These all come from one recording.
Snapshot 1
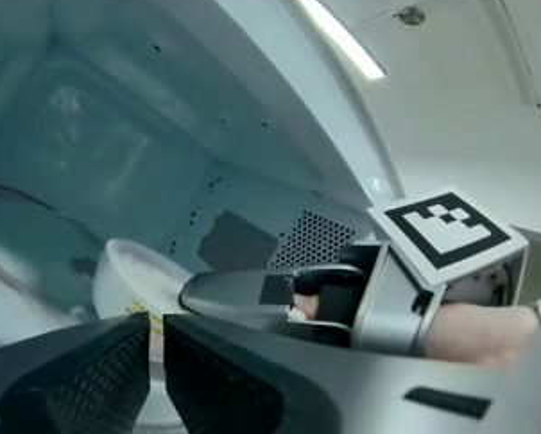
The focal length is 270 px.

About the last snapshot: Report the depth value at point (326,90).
approx. 0.137 m

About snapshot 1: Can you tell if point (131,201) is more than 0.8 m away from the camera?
no

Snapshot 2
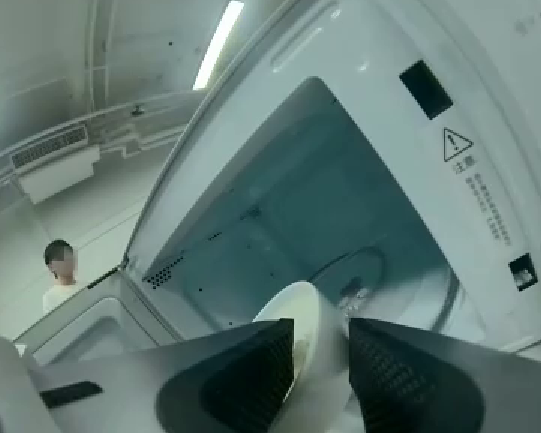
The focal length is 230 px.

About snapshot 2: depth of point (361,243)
approx. 0.371 m

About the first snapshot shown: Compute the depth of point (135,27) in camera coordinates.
approx. 0.147 m

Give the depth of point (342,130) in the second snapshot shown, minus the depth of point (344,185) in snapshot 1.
0.106 m

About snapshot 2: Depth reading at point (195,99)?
approx. 3.460 m

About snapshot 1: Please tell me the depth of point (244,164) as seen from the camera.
approx. 0.342 m

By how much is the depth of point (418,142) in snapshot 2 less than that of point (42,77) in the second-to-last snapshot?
0.123 m

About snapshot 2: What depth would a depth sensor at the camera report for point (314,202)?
approx. 0.398 m

